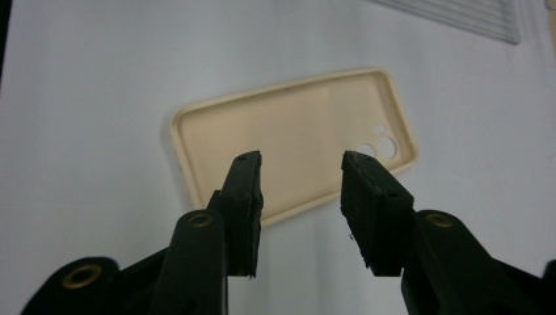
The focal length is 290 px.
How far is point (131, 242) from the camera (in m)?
0.151
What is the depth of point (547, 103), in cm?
30.6
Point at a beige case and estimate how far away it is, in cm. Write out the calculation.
Position in the image: (295, 124)
Endpoints: (276, 87), (313, 205)
Apparent span = √((313 − 276)² + (205 − 87)²) = 124 px
Physical span ≈ 8.4 cm
Depth = focal length × physical span / apparent span = 290 × 8.4 / 124 = 19.6 cm
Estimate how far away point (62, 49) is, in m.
0.157
